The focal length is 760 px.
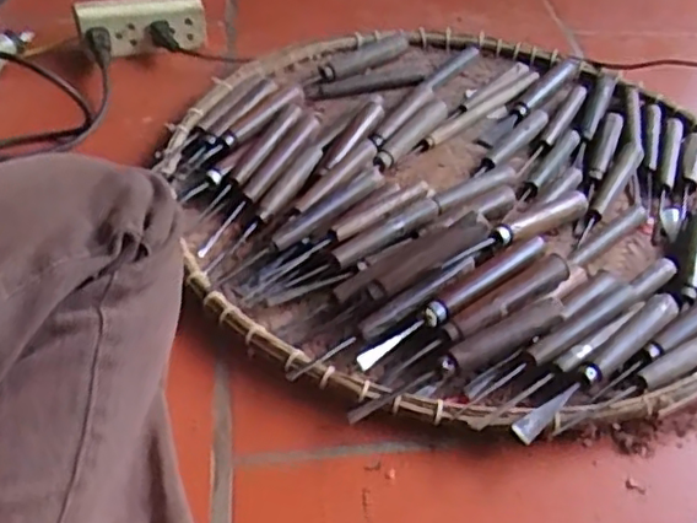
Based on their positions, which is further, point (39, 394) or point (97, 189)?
point (97, 189)

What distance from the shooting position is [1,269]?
14.87 inches

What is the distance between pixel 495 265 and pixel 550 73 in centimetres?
35.4

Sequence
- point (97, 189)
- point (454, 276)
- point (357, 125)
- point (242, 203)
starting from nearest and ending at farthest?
1. point (97, 189)
2. point (454, 276)
3. point (242, 203)
4. point (357, 125)

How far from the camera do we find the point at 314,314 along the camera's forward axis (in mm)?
562

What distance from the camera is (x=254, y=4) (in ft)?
3.40

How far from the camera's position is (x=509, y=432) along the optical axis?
49.2 cm

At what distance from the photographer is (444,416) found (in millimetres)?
492

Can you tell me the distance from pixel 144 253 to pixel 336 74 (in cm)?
45.6

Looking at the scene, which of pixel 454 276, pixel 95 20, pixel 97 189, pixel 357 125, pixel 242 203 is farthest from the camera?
pixel 95 20

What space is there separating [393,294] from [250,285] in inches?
4.35

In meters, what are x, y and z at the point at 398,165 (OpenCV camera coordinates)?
(0.048, -0.091, 0.727)

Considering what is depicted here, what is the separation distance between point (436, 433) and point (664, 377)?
0.542 feet

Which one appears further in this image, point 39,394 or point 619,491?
point 619,491

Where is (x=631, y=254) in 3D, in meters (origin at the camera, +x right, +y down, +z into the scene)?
(0.240, -0.006, 0.629)

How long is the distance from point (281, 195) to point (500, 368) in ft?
0.80

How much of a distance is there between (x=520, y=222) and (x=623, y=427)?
189mm

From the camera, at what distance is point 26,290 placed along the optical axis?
38.4cm

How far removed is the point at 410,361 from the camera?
518 mm

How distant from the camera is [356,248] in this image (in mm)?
583

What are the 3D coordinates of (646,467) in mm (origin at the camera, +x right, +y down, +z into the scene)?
(197, 136, 483)

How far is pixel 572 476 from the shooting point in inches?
18.82

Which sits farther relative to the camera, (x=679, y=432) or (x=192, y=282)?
(x=192, y=282)
